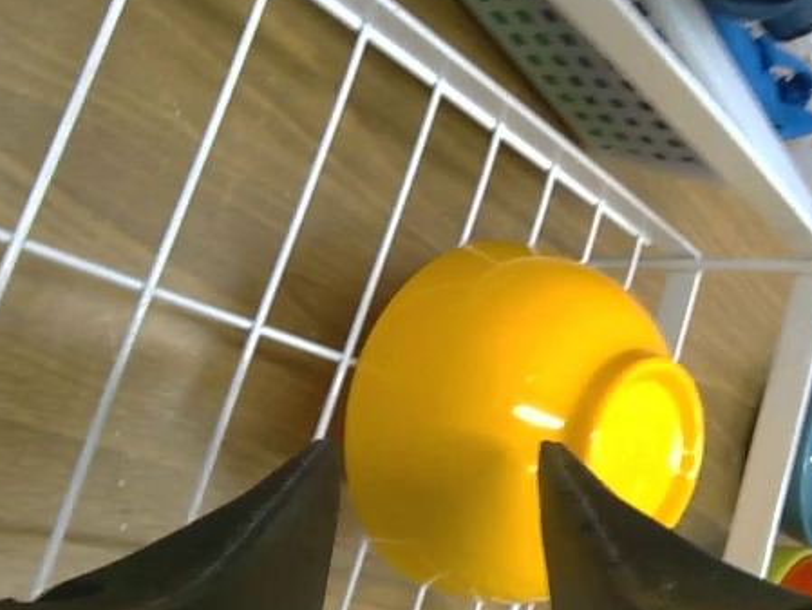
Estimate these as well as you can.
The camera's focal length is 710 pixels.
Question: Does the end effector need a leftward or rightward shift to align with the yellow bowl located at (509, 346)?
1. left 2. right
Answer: 2. right

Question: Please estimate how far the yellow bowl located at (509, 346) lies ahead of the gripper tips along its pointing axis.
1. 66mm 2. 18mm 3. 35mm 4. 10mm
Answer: 3. 35mm

